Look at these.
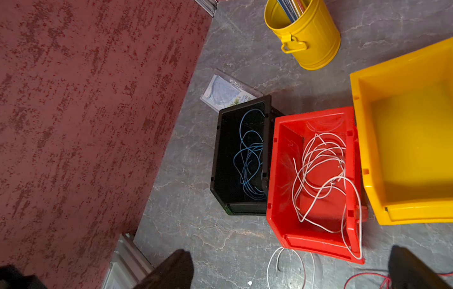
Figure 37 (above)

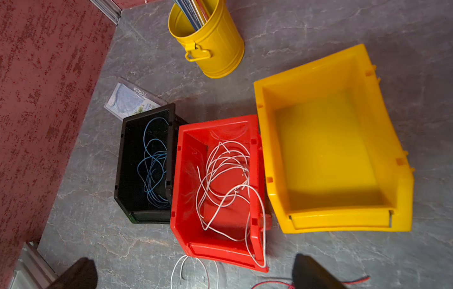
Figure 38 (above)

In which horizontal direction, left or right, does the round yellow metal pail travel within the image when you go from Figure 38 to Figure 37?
right
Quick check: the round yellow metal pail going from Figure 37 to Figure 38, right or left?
left
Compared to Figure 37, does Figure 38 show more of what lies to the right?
yes
